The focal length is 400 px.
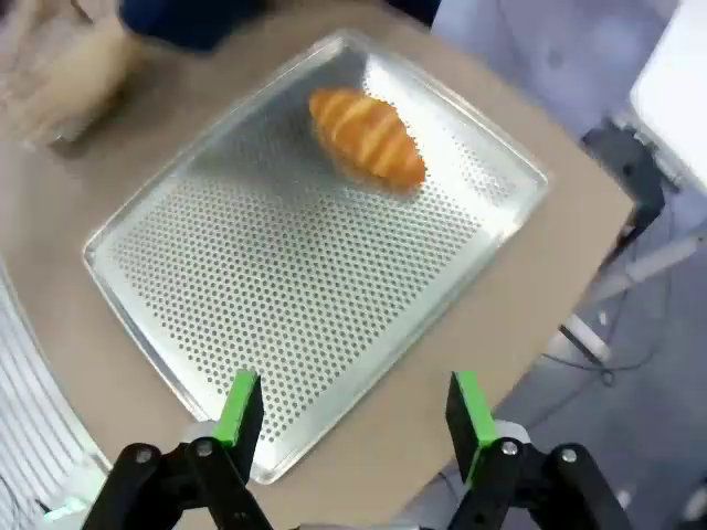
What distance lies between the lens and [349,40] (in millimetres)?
433

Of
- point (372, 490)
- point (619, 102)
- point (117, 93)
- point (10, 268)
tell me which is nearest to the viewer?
point (372, 490)

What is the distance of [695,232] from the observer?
1.884ft

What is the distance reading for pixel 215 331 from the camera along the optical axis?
349 mm

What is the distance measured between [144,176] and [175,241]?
0.095 meters

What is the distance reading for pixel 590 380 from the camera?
1.148 meters

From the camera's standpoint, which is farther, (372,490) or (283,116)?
(283,116)

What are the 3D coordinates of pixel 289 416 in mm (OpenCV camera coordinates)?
(-55, 124, 327)

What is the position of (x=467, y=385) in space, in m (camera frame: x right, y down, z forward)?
(0.037, 0.036, 0.122)

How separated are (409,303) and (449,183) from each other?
12.9 centimetres

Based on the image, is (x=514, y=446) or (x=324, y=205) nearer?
(x=514, y=446)

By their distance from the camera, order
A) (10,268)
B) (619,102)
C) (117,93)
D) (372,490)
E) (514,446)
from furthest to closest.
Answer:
(619,102)
(117,93)
(10,268)
(372,490)
(514,446)

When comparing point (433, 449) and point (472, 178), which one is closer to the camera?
point (433, 449)

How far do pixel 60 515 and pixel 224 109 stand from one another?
0.514 m

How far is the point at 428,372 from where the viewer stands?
0.339 m

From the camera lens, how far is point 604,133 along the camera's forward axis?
3.134 feet

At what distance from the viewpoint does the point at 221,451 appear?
95 millimetres

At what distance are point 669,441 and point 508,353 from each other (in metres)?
1.391

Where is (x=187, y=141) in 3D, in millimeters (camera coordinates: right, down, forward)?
(-185, -146, 402)

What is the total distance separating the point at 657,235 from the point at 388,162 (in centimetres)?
154.3

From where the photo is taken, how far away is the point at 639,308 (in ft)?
3.980

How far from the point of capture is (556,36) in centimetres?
162.4

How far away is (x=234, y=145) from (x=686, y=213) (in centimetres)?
188.3
